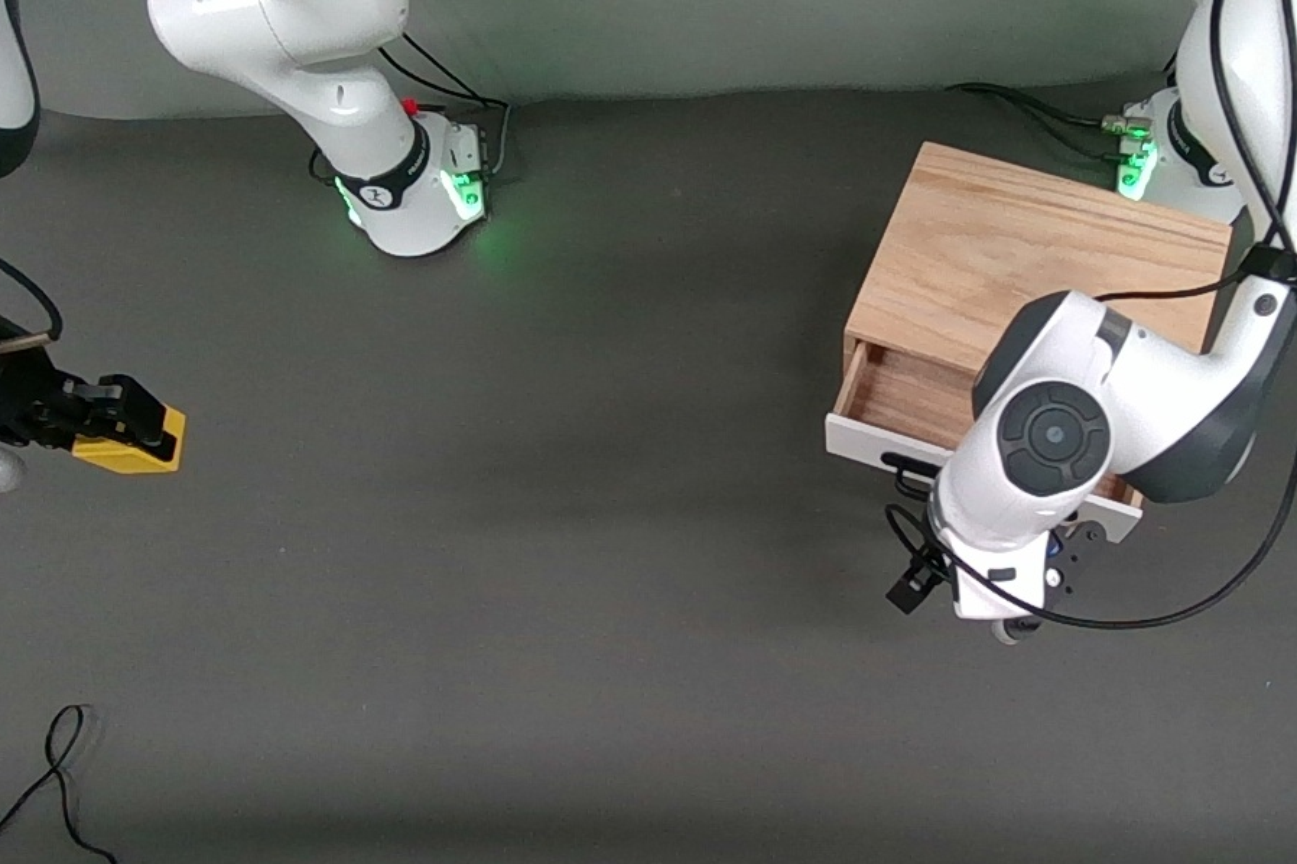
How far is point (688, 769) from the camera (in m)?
1.020
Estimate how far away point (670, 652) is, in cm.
106.9
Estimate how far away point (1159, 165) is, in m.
1.167
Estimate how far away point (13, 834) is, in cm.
102.6
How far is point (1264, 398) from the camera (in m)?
0.601
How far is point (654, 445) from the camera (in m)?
1.157
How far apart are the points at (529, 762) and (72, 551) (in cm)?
63.9
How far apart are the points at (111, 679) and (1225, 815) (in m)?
1.239
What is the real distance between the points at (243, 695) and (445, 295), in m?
0.550
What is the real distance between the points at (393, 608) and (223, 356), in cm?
44.2
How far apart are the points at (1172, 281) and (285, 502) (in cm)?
104.4
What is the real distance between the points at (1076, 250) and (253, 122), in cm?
117.6
